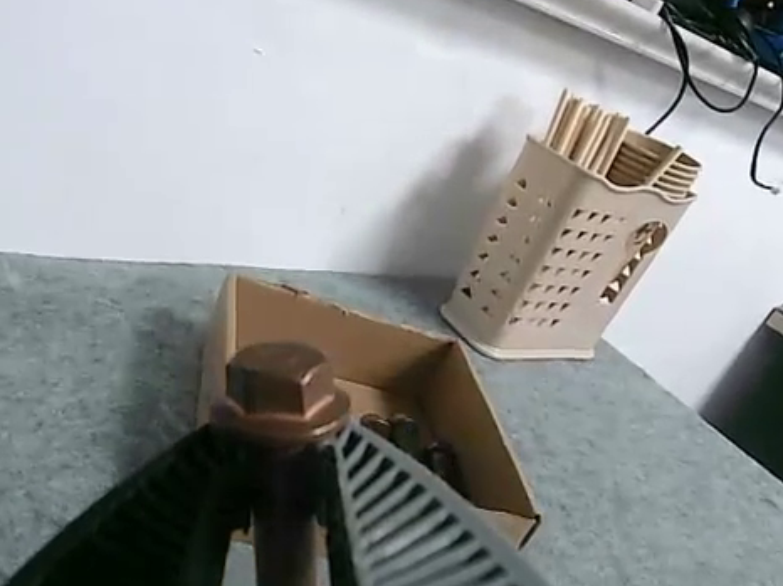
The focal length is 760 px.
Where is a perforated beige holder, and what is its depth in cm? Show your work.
Pixel: (578, 252)
Endpoints: (512, 358), (606, 178)
Size in the image = sqrt((606 - 512)^2 + (358 - 178)^2) = 203 px
Physical size: about 15.5 cm
Distance = focal length * physical size / size in the image = 760 * 15.5 / 203 = 58.0 cm
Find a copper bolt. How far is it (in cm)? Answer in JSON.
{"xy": [281, 531], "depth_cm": 12.0}
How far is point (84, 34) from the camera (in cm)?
41.1
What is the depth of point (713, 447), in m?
0.594
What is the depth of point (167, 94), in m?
0.453
